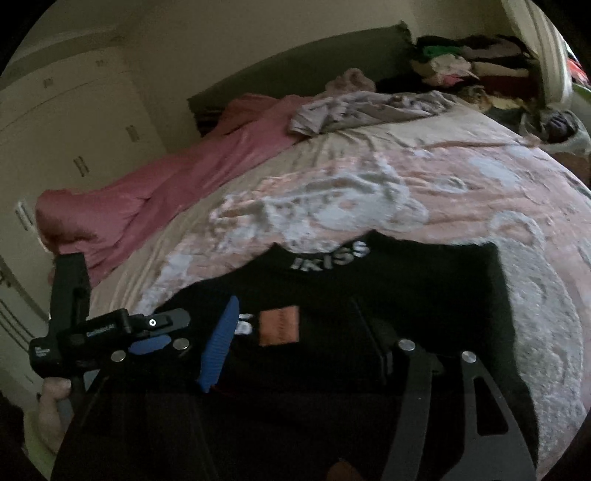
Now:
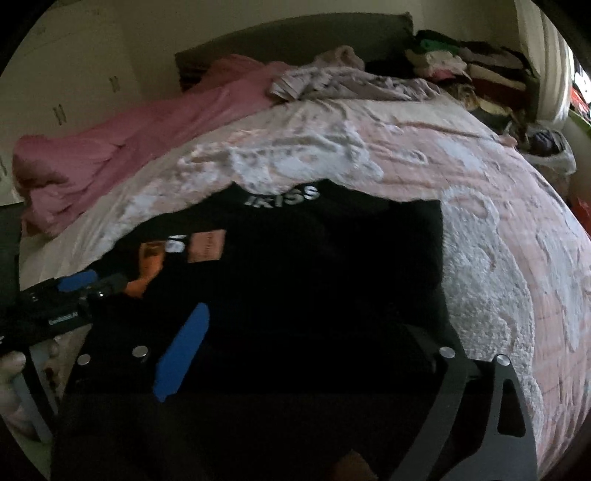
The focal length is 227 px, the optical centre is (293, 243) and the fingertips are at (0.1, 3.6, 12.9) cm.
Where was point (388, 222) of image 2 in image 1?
[447, 271]
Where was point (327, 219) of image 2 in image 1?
[385, 278]
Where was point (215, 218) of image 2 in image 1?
[263, 287]
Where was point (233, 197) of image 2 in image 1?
[278, 260]
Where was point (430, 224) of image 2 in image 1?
[488, 267]
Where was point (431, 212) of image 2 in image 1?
[488, 255]
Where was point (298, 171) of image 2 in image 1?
[340, 220]
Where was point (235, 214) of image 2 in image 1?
[285, 279]
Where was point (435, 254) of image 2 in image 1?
[496, 300]
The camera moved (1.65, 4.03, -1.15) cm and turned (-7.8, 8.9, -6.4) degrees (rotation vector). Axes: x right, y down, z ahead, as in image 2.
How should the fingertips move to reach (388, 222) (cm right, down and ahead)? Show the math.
Same point in image 1: (447, 271)
Lens distortion: too large to triangulate
Depth ≈ 21.5 cm
Right of the camera ≈ 9.6 cm
Down from the camera ≈ -2.1 cm
Offset = (right, down, depth) − fingertips = (9.6, -2.1, 21.5) − (0.1, 3.6, 12.9) = (9.5, -5.7, 8.6) cm
Between the fingers? no
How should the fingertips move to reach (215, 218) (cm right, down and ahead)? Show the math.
Same point in image 1: (263, 287)
Lens distortion: small
Without the rotation = (263, 287) rotated by (7.8, -8.9, 6.4) degrees = (224, 251)
Shift in y = 251 − 218 = 33 px
Pixels from centre = 251 − 243 = 8 px
Depth = (focal length × move down − pixels from centre × move ahead) ÷ shift = (227 × 4.03 − 8 × (-1.15)) ÷ 33 = (914.81 − (-9.2)) ÷ 33 = 924.01 ÷ 33 = 28.0 cm
Right of the camera ≈ -10.1 cm
Down from the camera ≈ -3.1 cm
Offset = (right, down, depth) − fingertips = (-10.1, -3.1, 28.0) − (0.1, 3.6, 12.9) = (-10.2, -6.7, 15.1) cm
Between the fingers? no
